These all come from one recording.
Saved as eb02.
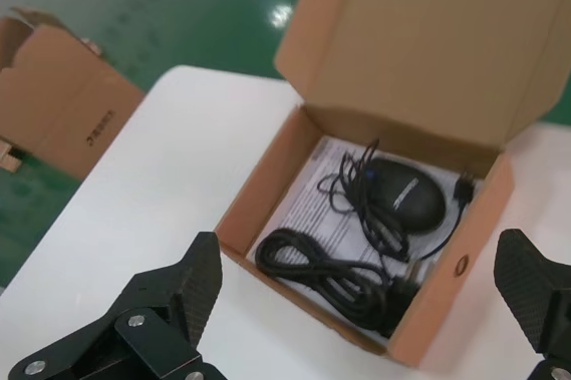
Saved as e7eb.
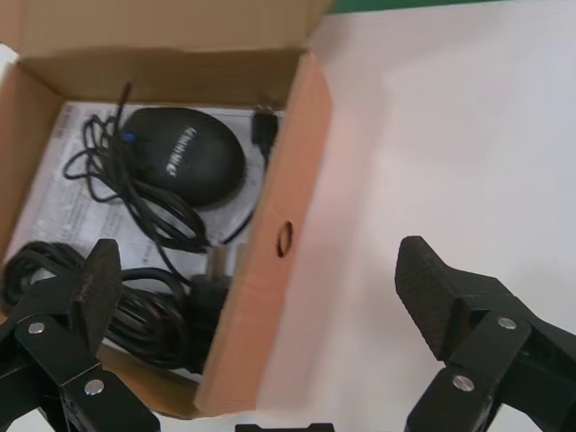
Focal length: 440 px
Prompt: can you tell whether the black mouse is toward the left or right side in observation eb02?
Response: Right

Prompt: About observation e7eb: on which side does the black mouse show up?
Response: Left

